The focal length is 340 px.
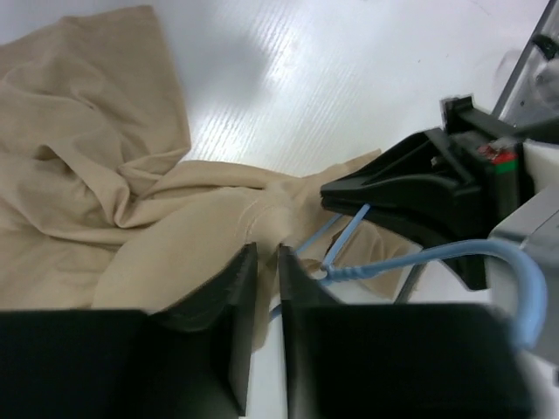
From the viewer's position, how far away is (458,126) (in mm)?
196

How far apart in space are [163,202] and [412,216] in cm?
20.9

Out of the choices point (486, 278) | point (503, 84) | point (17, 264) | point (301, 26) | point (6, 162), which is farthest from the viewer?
point (503, 84)

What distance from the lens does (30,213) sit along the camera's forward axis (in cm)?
27.1

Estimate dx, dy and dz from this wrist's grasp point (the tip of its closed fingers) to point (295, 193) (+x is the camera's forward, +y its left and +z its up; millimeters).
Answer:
(189, -19, 35)

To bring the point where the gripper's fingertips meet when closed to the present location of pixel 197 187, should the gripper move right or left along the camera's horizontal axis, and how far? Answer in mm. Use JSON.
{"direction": "left", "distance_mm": 75}

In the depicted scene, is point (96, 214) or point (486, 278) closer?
point (486, 278)

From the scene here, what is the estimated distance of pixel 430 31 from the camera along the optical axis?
0.388m

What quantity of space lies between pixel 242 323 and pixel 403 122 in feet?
1.154

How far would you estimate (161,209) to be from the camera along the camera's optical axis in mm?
299

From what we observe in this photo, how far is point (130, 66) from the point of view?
0.327 meters

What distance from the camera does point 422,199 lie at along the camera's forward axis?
0.171 meters

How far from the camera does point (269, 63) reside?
0.357 metres

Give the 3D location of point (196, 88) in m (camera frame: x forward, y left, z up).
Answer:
(0.345, 0.088, 0.123)

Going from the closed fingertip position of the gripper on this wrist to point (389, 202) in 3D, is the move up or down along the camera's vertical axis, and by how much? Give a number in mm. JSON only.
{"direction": "up", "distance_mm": 23}

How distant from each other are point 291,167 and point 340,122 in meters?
0.074

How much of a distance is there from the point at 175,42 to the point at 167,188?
0.148 metres

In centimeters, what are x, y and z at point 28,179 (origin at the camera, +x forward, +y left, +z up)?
(26.6, 19.9, 2.4)

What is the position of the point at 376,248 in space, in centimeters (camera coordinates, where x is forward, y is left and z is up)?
(36.4, -10.0, -4.1)

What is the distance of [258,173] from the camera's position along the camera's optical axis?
34.6cm

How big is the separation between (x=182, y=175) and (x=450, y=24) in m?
0.348

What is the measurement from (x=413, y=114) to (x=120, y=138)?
314 millimetres

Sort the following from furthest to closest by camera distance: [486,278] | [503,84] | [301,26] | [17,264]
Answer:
[503,84] → [301,26] → [17,264] → [486,278]

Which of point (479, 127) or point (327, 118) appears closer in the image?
point (479, 127)

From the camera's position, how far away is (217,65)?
1.141 ft

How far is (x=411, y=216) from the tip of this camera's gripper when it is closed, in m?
0.087

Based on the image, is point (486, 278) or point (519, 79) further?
point (519, 79)
